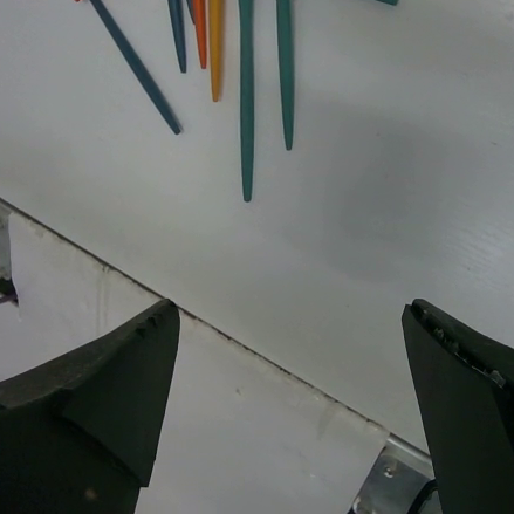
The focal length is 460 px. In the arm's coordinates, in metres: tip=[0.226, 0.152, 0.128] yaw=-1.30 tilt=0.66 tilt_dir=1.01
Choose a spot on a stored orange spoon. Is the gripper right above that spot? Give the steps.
Stored orange spoon: at (199, 21)
Where the gripper would land: (407, 196)
Error right in the image ≈ -0.136 m
Error up in the image ≈ 0.098 m
Image right, in the arm's axes = (cos(yaw), sin(yaw)) = (cos(-1.30), sin(-1.30)) = (0.267, -0.964)
Image up, in the arm's axes = (-sin(yaw), cos(yaw)) = (0.964, 0.267)
Move = error right × image right + error up × image up = -0.136 × (0.267, -0.964) + 0.098 × (0.964, 0.267) = (0.058, 0.157) m
Target = tip + move = (0.226, 0.152) + (0.058, 0.157) = (0.284, 0.309) m
Distance to move = √(0.058² + 0.157²) = 0.167 m
Lined up (within 0.02 m)? 0.167 ≥ 0.02, so no
